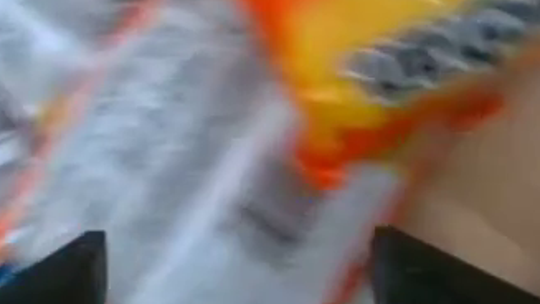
Q: which is nearer, the point at [2, 152] or the point at [38, 256]
A: the point at [38, 256]
Q: Estimate the distance from the camera to the point at [350, 30].
A: 13 cm
Q: What's the camera's distance to the point at [121, 119]?
A: 16 cm
